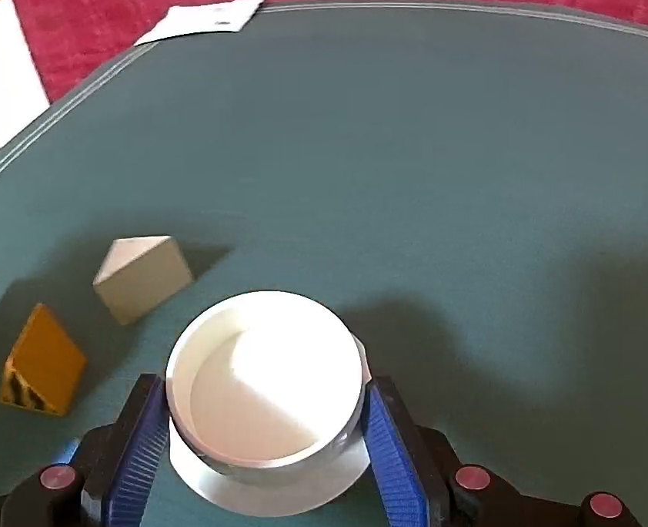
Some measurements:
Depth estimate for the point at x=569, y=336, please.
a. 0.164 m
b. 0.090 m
a
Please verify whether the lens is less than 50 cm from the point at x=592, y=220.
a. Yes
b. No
a
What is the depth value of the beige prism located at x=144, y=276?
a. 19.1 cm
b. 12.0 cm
a
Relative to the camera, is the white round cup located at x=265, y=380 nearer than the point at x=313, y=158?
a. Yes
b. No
a
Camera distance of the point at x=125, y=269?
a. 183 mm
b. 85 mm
a
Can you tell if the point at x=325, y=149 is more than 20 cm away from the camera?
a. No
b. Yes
b
